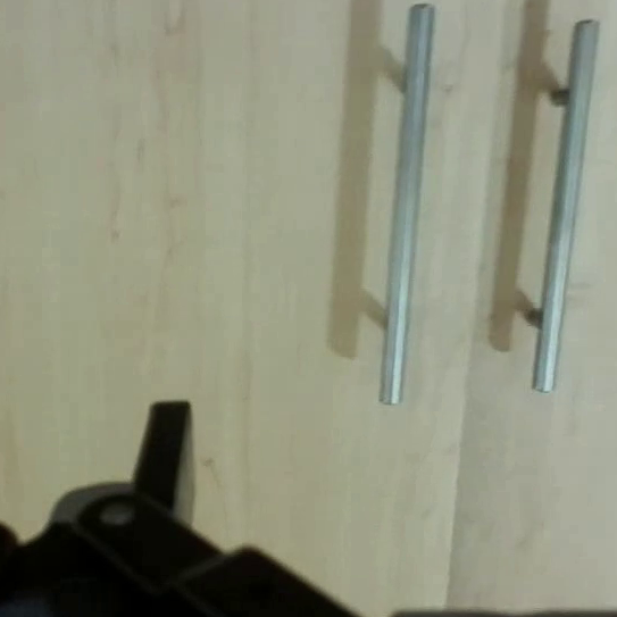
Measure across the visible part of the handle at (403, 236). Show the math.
Actual size ≈ 21.8 cm
Endpoints: (390, 404), (422, 4)
Size in the image = √((422 - 390)² + (404 - 4)²) = 401 px
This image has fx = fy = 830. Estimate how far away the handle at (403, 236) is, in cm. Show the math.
Depth = focal length × actual size / size in the image = 830 × 21.8 / 401 = 45.1 cm
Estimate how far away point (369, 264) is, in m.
0.494
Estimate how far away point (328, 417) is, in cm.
51.6
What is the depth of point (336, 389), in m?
0.511
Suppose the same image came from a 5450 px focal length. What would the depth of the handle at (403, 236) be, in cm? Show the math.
Depth = focal length × actual size / size in the image = 5450 × 21.8 / 401 = 296.3 cm
